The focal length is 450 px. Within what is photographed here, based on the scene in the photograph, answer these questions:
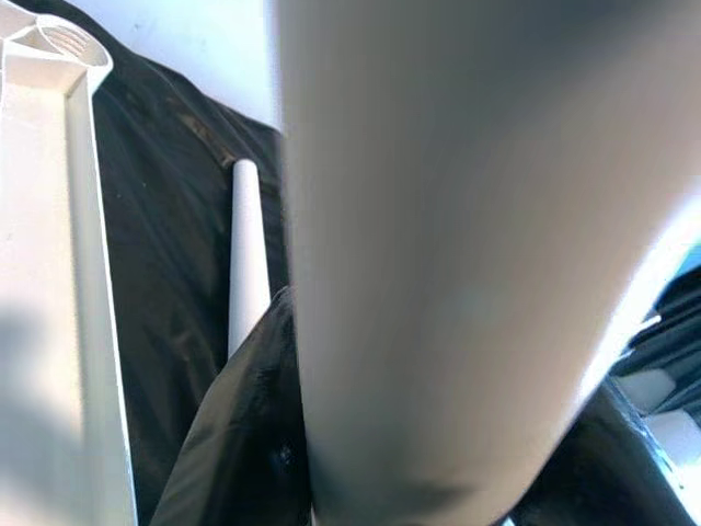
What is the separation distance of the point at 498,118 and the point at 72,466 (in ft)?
0.84

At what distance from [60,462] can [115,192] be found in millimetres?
248

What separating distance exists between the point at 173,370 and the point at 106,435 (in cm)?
8.8

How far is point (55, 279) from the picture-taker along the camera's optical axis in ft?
0.88

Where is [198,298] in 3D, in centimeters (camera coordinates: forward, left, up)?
(38.3, 13.3, -3.3)

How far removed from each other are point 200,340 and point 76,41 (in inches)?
11.55

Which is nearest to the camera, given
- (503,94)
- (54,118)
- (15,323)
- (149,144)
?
(503,94)

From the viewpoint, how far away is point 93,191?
0.33 metres

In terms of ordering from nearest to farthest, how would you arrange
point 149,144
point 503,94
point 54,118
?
1. point 503,94
2. point 54,118
3. point 149,144

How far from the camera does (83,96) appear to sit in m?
0.37

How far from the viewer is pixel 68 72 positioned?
1.248 ft

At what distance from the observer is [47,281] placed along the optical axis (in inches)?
10.38

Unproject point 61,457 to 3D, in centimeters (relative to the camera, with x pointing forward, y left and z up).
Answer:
(21.3, 14.1, -9.5)

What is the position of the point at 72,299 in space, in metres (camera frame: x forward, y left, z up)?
(0.265, 0.168, -0.024)

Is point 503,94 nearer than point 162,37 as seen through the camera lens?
Yes

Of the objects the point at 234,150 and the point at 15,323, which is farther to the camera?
the point at 234,150

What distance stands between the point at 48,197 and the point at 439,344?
0.34 meters

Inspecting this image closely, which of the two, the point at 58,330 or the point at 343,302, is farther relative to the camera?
the point at 58,330

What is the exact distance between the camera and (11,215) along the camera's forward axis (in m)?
0.28

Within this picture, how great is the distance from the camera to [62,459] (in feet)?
0.70

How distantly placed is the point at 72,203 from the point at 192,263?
0.372ft

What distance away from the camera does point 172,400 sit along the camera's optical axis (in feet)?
0.98

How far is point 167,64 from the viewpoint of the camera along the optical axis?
0.60 metres
